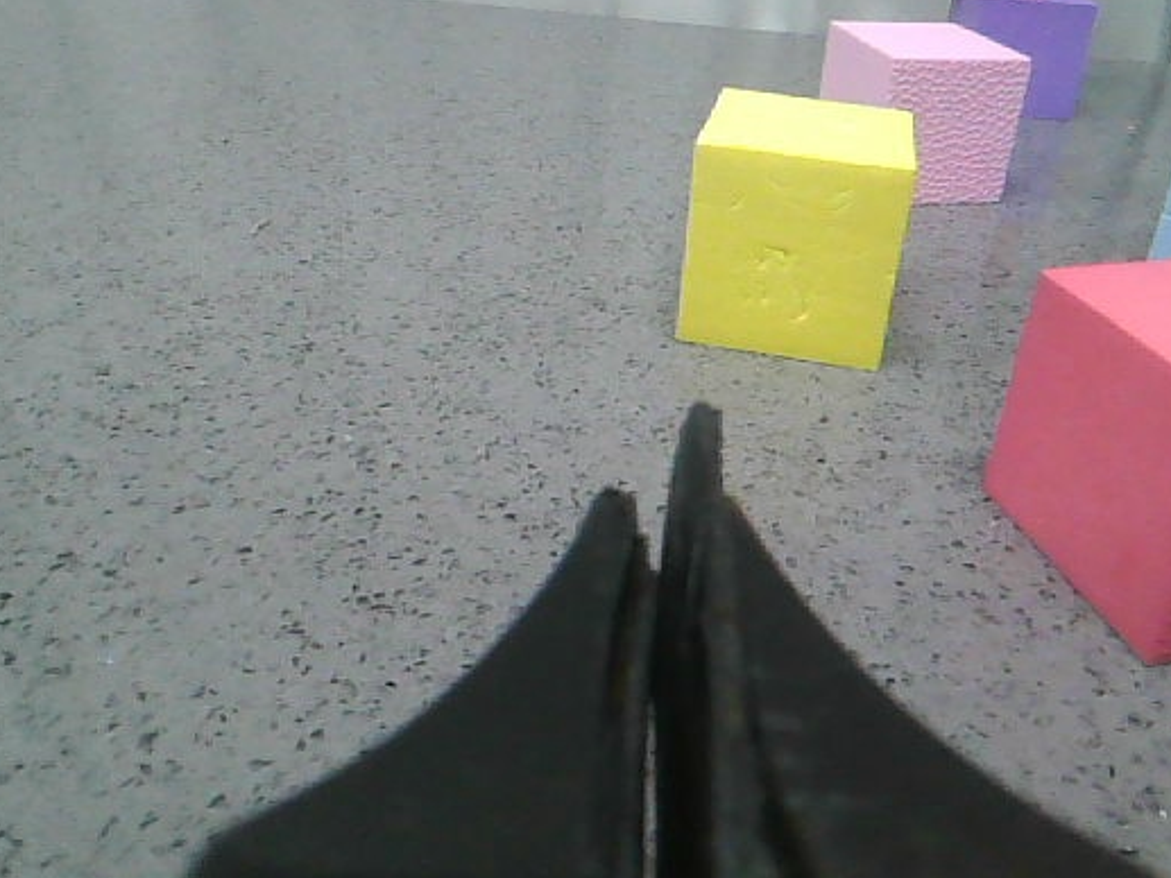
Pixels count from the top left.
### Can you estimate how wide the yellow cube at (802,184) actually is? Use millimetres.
approx. 59 mm

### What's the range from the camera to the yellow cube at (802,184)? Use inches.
approx. 11.9 in

